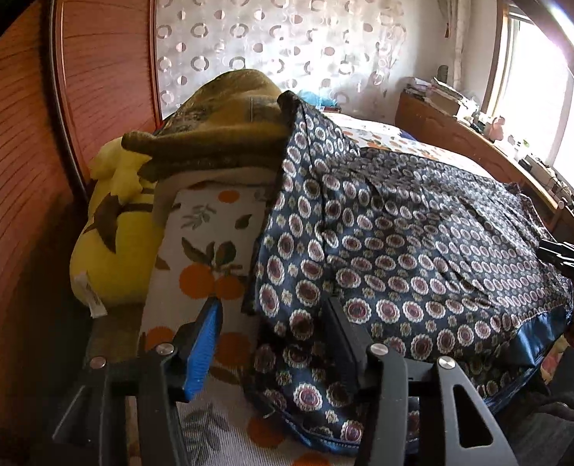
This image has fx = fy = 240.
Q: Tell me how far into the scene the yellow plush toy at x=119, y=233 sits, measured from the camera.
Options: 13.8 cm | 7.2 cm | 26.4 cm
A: 26.4 cm
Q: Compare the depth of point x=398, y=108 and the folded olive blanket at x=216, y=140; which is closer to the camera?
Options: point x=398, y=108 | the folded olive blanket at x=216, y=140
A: the folded olive blanket at x=216, y=140
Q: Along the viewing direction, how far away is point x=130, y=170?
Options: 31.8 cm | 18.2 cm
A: 31.8 cm
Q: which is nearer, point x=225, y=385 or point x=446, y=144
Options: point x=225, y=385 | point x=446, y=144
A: point x=225, y=385
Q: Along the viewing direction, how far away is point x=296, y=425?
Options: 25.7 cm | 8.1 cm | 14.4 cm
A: 8.1 cm
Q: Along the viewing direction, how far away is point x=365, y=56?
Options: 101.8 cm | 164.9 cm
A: 164.9 cm
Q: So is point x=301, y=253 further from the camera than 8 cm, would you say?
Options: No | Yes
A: Yes
